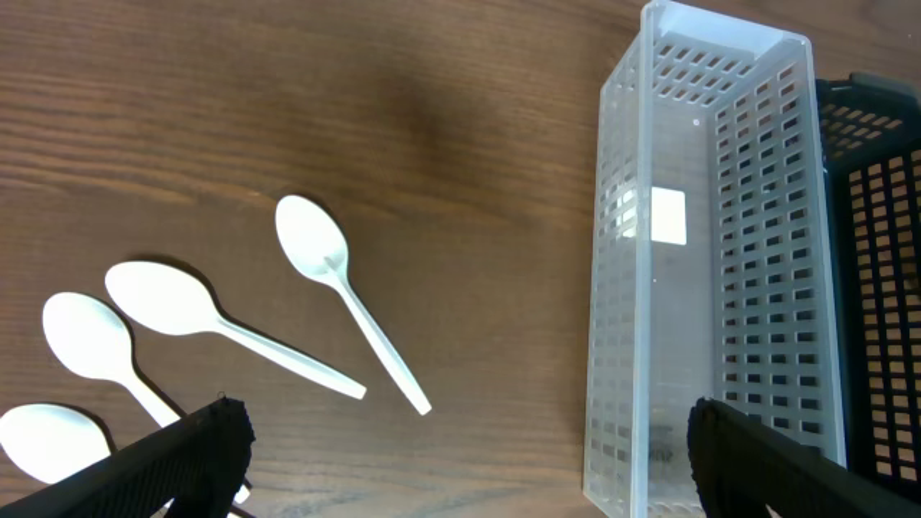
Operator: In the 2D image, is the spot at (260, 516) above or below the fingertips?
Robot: below
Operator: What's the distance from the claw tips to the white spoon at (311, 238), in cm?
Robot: ~24.6 cm
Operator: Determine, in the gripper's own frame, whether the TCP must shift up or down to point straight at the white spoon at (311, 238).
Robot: down
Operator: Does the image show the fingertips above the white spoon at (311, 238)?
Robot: no
